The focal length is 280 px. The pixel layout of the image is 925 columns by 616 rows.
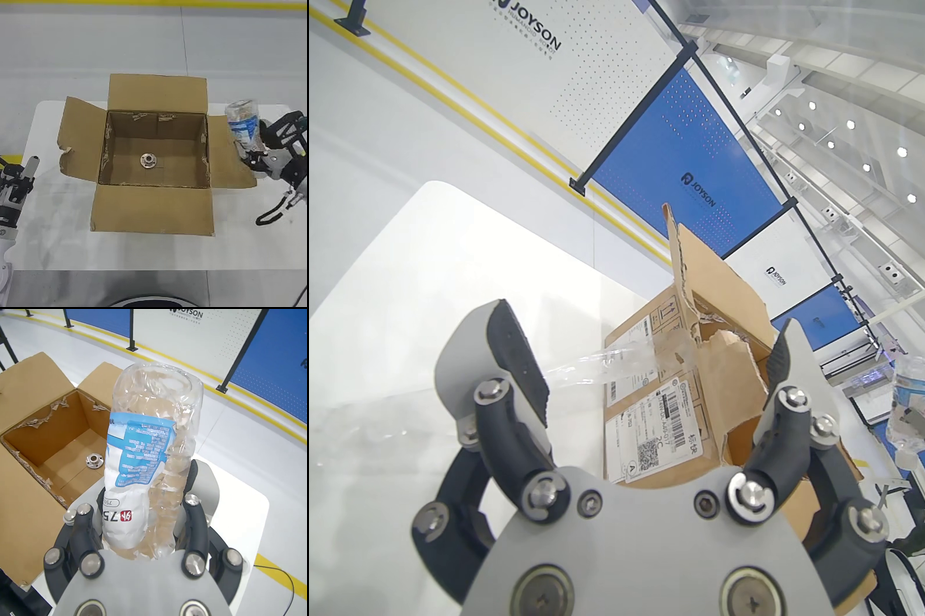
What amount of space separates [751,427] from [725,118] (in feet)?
6.764

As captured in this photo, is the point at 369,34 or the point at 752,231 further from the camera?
the point at 752,231

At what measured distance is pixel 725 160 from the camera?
199.2cm

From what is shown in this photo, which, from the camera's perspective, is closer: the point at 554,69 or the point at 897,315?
the point at 554,69

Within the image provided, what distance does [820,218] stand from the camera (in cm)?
562.4

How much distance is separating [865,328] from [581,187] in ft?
13.966

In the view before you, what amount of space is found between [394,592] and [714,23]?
349.37 inches

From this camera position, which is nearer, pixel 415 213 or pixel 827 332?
pixel 415 213

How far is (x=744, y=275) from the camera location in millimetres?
2868

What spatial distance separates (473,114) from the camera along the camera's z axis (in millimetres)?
1678

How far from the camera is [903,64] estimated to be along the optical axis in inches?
155.42

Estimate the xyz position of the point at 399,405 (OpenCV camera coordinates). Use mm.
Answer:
(-186, 83, 249)

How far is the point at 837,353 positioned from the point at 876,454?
1.613m

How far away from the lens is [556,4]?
1381 mm

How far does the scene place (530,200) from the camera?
5.407 ft

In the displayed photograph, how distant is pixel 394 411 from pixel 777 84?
8.433m

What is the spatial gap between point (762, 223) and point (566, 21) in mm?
2021

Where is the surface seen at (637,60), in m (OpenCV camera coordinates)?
(0.111, -1.445, 1.566)

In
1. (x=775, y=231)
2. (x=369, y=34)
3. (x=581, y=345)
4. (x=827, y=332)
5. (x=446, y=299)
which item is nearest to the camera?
(x=446, y=299)

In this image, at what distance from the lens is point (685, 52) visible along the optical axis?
5.027 ft

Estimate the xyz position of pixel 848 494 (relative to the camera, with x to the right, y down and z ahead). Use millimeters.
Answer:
(61, 50, 64)

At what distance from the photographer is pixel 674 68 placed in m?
1.588

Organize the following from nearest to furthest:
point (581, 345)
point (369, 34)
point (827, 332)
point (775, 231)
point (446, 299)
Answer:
point (446, 299)
point (581, 345)
point (369, 34)
point (775, 231)
point (827, 332)
